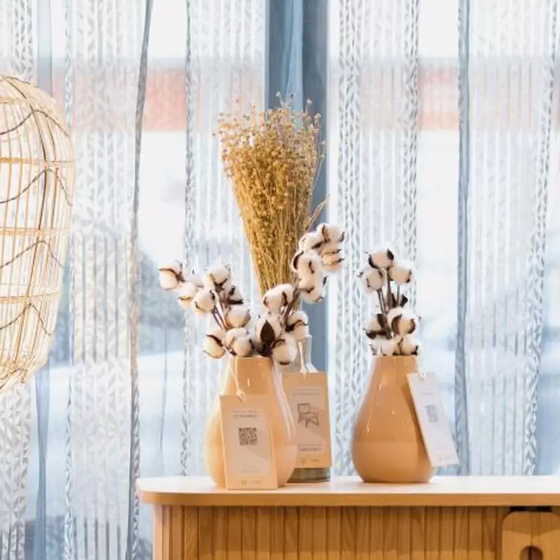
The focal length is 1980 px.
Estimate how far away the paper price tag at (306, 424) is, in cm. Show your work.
Edges: (303, 370), (314, 479)
Real size ≈ 17.9 cm
Size in pixels = √((314 - 303)² + (479 - 370)²) = 110 px
Depth = focal length · real size / size in pixels = 1980 · 17.9 / 110 = 322.2 cm
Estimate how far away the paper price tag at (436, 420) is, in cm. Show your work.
Edges: (419, 371), (444, 468)
Real size ≈ 16.5 cm
Size in pixels = √((444 - 419)² + (468 - 371)²) = 100 px
Depth = focal length · real size / size in pixels = 1980 · 16.5 / 100 = 326.7 cm
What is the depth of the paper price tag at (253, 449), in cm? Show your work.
Edges: (245, 399), (252, 490)
Real size ≈ 14.3 cm
Size in pixels = √((252 - 245)² + (490 - 399)²) = 91 px
Depth = focal length · real size / size in pixels = 1980 · 14.3 / 91 = 311.1 cm
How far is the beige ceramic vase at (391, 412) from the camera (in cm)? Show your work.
Edges: (378, 355), (395, 485)
Real size ≈ 21.1 cm
Size in pixels = √((395 - 378)² + (485 - 355)²) = 131 px
Depth = focal length · real size / size in pixels = 1980 · 21.1 / 131 = 318.9 cm
